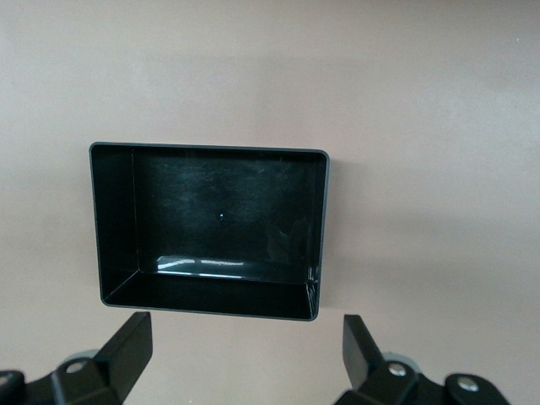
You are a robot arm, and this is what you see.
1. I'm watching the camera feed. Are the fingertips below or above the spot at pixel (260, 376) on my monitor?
above
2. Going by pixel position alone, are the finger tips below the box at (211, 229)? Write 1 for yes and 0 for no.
1
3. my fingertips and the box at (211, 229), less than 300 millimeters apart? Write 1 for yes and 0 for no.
0
